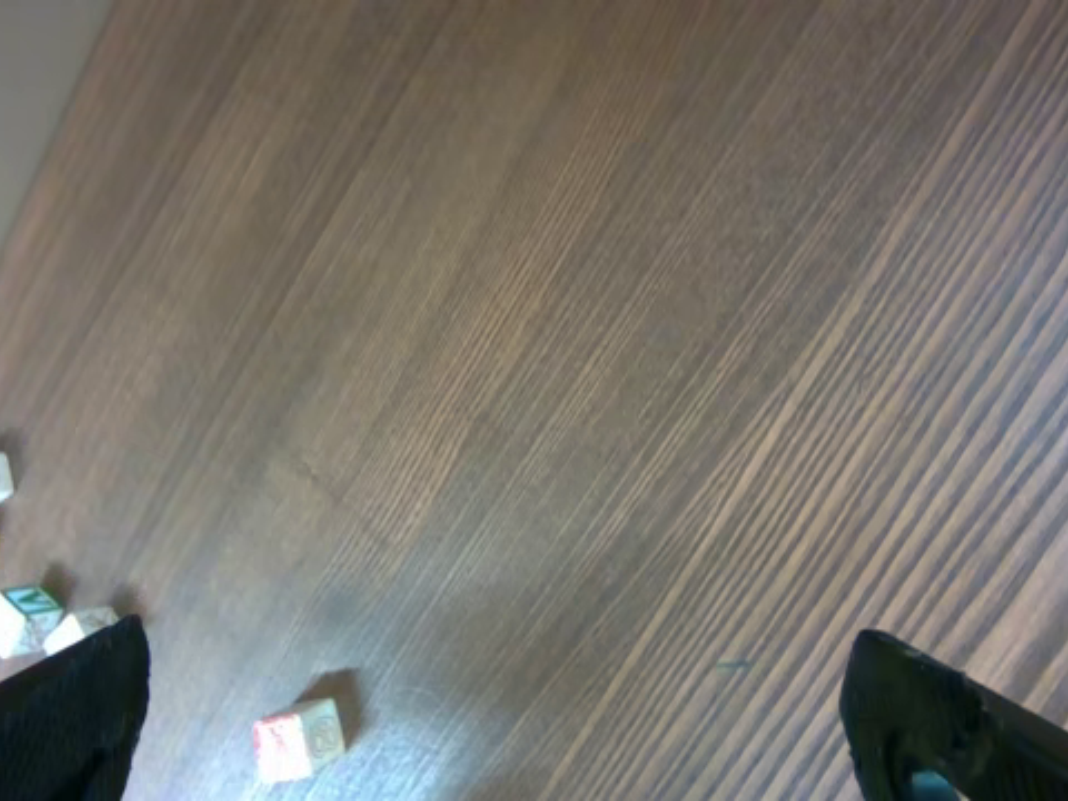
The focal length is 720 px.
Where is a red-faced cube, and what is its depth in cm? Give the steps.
Location: (297, 735)
Edges: (257, 752), (342, 731)
Size in the image = √((342 − 257)² + (752 − 731)²) = 88 px
Real size ≈ 4.1 cm
Distance from the camera = focal length × real size / size in the image = 720 × 4.1 / 88 = 33.5 cm
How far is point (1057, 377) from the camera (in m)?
0.273
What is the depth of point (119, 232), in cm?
47.1
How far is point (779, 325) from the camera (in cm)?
31.2
